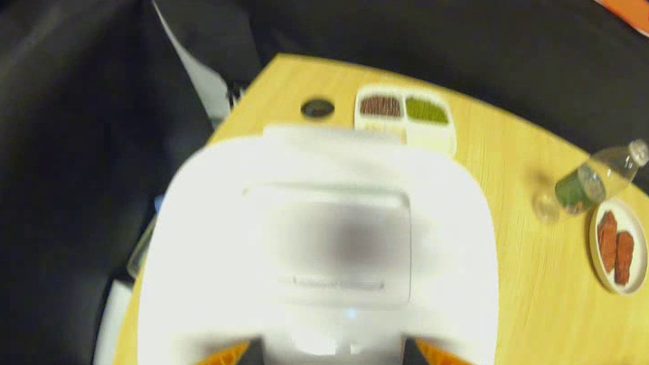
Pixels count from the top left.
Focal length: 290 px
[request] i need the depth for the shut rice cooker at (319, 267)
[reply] 17 centimetres.
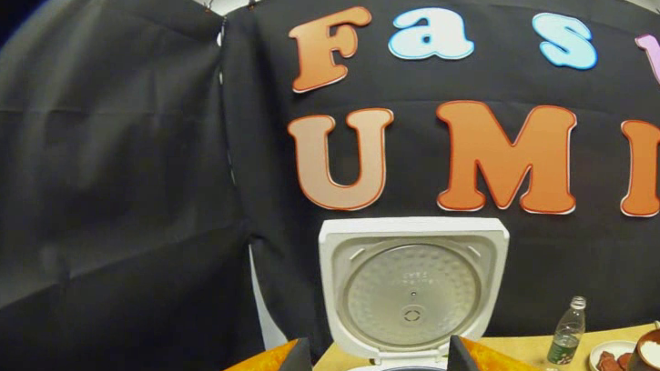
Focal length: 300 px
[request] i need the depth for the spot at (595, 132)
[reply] 48 centimetres.
